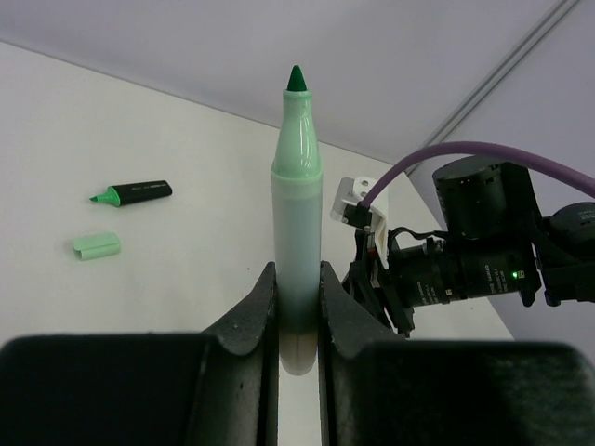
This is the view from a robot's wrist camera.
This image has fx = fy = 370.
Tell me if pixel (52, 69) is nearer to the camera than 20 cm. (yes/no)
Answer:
No.
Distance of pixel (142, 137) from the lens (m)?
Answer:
About 0.523 m.
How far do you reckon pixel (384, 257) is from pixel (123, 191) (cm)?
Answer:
About 30.3 cm.
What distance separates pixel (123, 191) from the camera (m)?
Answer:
About 0.418 m.
